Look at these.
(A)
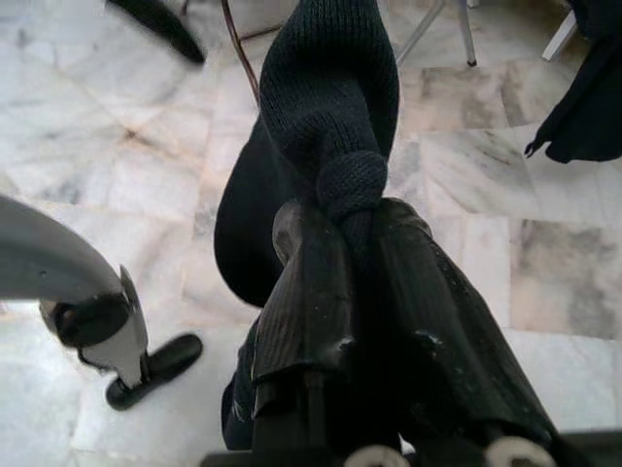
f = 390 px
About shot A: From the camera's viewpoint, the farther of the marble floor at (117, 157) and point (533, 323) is the marble floor at (117, 157).
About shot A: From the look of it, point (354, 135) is 0.084 m from the camera.
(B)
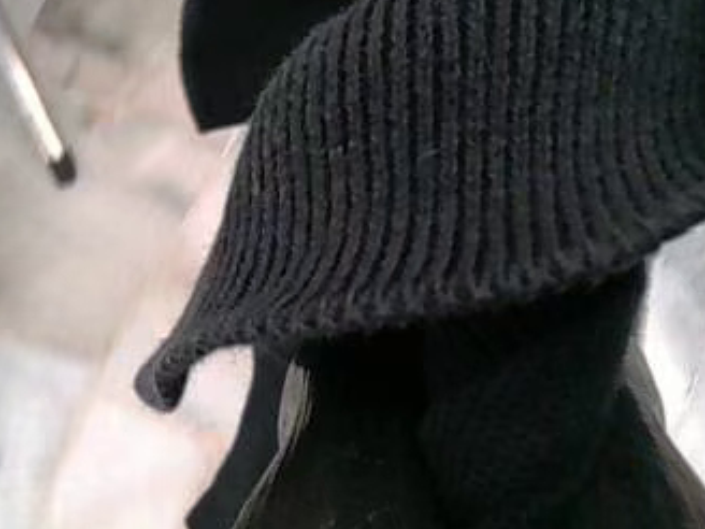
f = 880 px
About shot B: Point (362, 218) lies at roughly 0.062 m from the camera.
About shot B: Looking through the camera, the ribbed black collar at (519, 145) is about 0.059 m away.
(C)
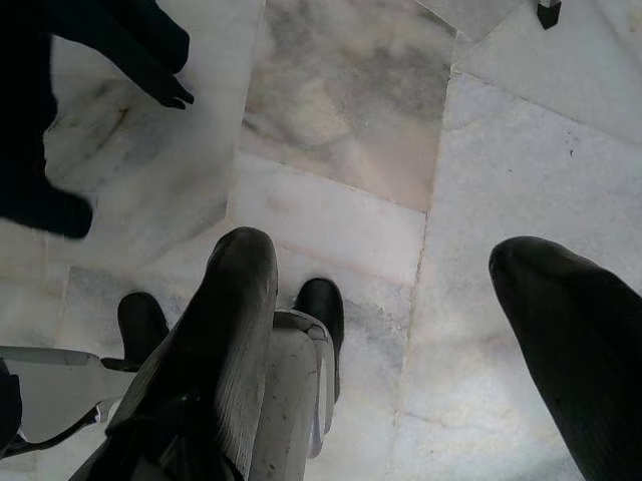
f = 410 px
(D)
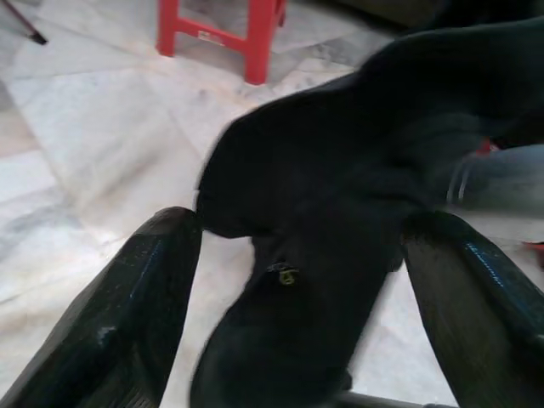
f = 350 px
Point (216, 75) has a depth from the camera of 1.010 m.
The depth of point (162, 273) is 0.068 m.
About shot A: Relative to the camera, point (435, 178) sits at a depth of 1.047 m.
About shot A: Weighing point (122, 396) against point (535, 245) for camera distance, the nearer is point (122, 396).
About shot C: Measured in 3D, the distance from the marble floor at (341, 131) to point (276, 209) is 0.151 m.
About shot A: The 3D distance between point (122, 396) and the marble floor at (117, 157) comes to 0.629 m.
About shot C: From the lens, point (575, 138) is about 0.594 m away.
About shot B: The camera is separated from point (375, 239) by 0.061 m.
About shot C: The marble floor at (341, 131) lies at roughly 0.598 m from the camera.
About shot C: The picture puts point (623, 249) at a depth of 0.597 m.
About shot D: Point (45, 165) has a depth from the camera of 0.809 m.
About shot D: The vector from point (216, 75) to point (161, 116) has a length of 0.217 m.
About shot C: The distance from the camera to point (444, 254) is 0.596 m.
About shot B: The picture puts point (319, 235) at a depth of 0.064 m.
